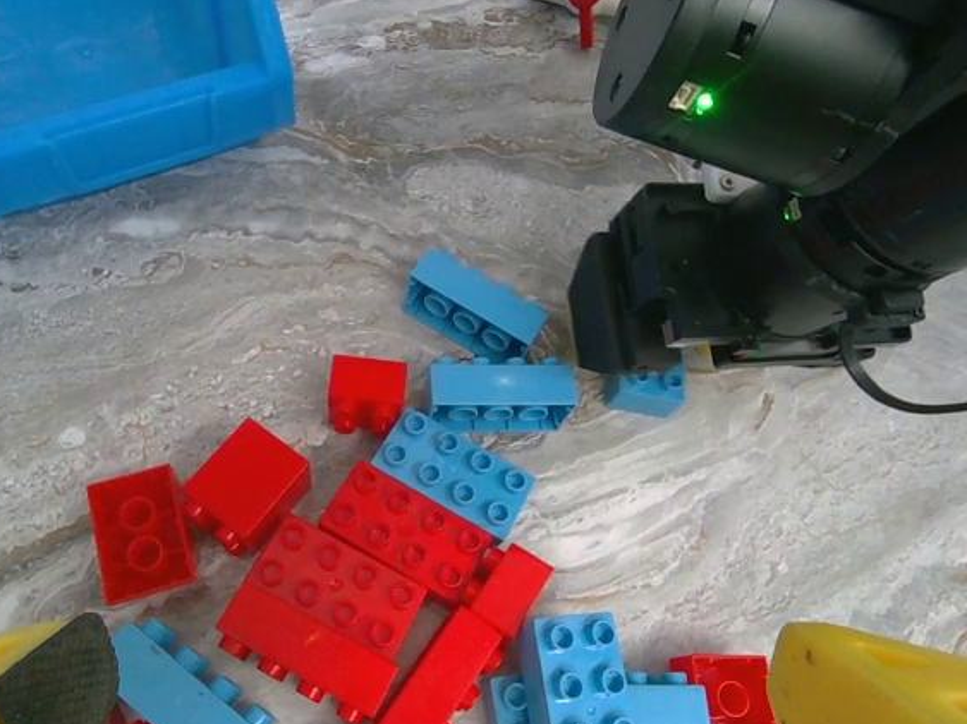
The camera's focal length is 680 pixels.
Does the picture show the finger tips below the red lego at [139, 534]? yes
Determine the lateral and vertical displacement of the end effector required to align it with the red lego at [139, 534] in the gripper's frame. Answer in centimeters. left 11.0 centimeters; down 8.0 centimeters
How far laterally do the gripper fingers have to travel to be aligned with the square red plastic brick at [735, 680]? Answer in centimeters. right 11.7 centimeters
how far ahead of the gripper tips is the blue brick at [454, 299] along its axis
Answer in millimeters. 226 millimeters
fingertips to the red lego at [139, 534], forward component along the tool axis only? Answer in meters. 0.137 meters
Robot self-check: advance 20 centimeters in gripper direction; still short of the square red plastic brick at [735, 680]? no
